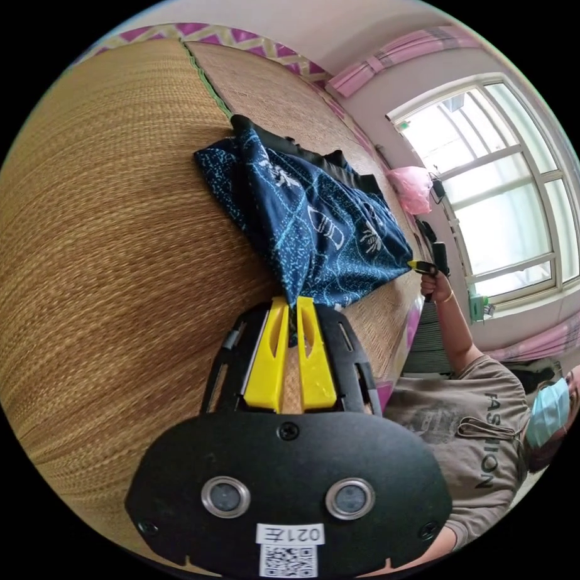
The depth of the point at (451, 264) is 1279 mm.
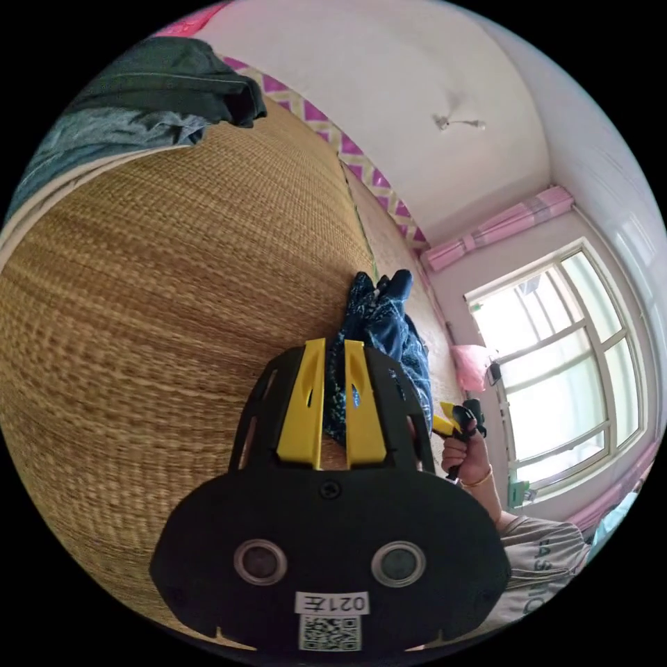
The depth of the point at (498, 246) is 1557 mm.
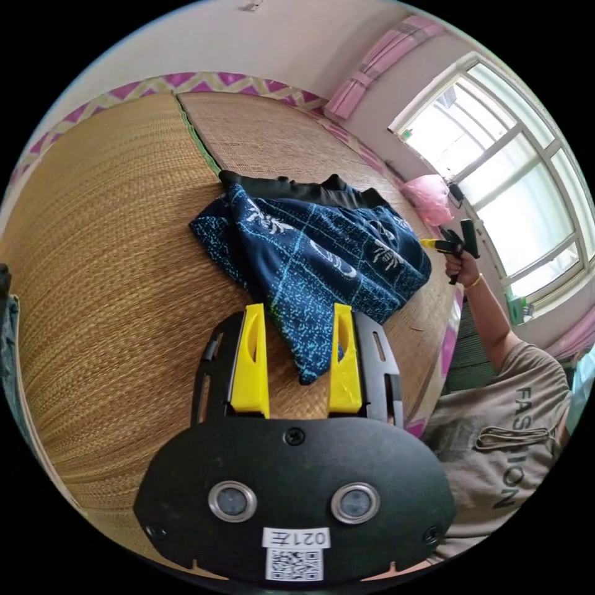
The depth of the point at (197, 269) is 204 mm.
